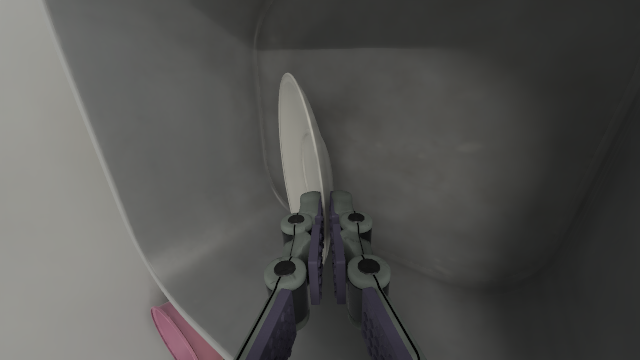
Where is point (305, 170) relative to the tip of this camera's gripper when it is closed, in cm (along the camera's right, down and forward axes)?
(-1.7, -3.2, 9.5)

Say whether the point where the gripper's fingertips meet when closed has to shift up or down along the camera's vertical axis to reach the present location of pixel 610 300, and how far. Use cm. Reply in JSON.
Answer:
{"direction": "down", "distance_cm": 3.1}

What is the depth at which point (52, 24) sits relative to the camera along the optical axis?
16.6cm

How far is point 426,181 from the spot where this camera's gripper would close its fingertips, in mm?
111

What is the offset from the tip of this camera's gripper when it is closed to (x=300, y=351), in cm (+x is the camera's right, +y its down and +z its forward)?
(-1.8, 10.4, 5.3)

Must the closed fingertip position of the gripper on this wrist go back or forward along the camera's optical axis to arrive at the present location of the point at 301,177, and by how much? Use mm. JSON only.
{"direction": "forward", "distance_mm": 107}

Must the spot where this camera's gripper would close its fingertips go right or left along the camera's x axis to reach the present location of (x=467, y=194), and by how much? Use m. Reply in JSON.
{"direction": "right", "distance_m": 0.107}

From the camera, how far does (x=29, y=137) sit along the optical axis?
34.9 cm

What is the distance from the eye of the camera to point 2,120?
327 mm

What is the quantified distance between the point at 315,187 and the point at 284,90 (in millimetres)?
80

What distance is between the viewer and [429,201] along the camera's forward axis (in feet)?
0.700

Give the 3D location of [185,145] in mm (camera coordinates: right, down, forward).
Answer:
(-129, -33, 247)

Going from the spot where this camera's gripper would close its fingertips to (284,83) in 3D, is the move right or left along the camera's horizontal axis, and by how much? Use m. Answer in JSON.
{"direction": "left", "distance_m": 0.030}

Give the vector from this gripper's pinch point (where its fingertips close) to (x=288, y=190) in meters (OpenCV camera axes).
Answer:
(-0.036, -0.012, 0.130)

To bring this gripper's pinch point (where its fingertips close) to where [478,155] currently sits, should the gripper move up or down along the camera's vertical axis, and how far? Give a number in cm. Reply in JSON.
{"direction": "up", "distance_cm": 4.0}

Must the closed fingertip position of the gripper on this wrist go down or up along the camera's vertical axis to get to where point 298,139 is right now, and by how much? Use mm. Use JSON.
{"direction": "up", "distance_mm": 59}

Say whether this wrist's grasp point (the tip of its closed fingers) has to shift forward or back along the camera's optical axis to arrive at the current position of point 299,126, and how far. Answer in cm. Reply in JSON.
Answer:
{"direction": "forward", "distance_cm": 7.7}

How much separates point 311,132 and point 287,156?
0.425 feet

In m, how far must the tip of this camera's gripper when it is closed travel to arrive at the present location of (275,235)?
0.171

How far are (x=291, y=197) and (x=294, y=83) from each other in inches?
5.22
